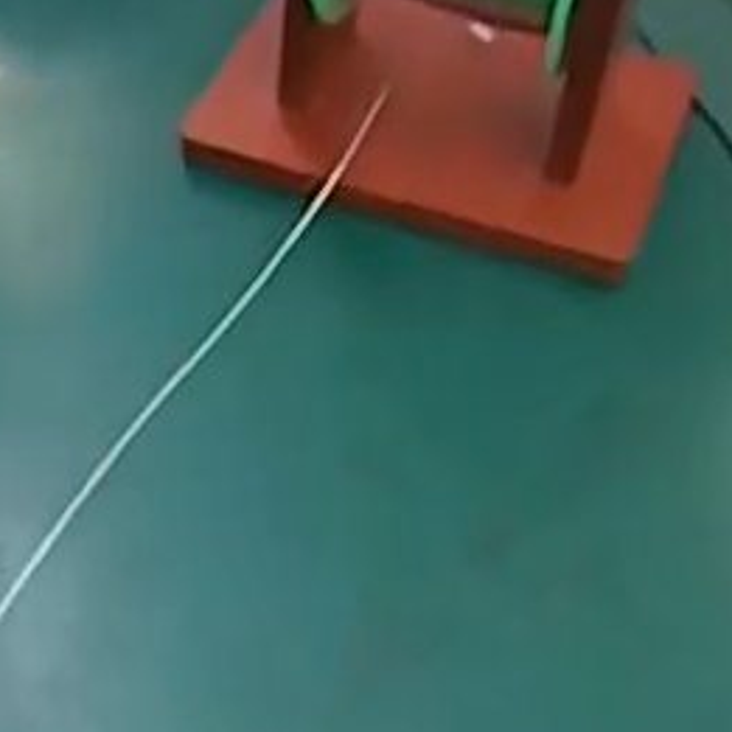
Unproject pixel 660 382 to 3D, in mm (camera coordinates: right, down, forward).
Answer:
(78, 5, 433)

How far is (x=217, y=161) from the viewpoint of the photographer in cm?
47.6

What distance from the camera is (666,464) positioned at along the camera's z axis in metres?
0.418

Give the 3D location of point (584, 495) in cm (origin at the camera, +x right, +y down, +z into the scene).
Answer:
(5.6, 3.3, 41.1)

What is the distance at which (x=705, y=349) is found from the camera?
43.9cm

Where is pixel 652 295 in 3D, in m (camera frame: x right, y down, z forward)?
(0.079, -0.019, 0.450)

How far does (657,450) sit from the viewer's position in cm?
42.1

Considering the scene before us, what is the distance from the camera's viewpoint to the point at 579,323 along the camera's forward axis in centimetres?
44.4

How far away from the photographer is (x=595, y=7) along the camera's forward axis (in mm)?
437

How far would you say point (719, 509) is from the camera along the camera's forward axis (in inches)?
16.17

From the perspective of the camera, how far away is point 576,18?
439 millimetres

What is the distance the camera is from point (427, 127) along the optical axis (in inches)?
20.13
